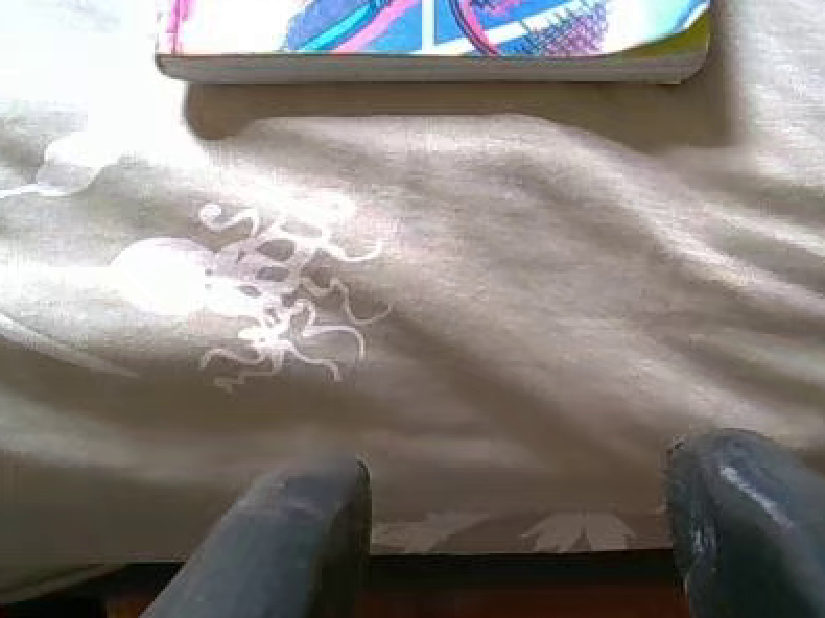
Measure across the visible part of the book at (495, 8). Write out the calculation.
Physical span ≈ 13.5 cm
Edges: (163, 8), (709, 8)
Span in the image = 709 − 163 = 546 px
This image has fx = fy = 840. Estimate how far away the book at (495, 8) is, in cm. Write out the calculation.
Depth = focal length × physical span / span in the image = 840 × 13.5 / 546 = 20.8 cm
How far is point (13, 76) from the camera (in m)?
0.218
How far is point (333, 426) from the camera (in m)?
0.229
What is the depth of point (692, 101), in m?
0.213
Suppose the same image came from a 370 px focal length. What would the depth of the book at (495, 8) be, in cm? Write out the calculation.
Depth = focal length × physical span / span in the image = 370 × 13.5 / 546 = 9.1 cm
